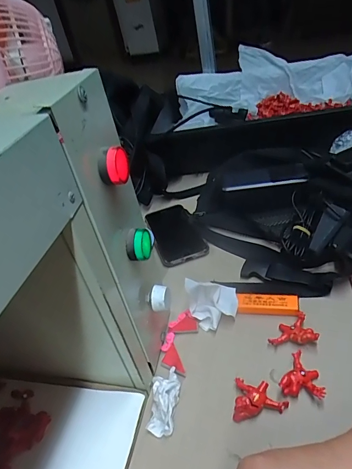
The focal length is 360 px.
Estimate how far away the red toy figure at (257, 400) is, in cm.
33.1
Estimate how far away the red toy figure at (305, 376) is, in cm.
33.8
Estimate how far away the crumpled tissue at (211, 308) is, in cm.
41.2
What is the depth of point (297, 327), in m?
0.37
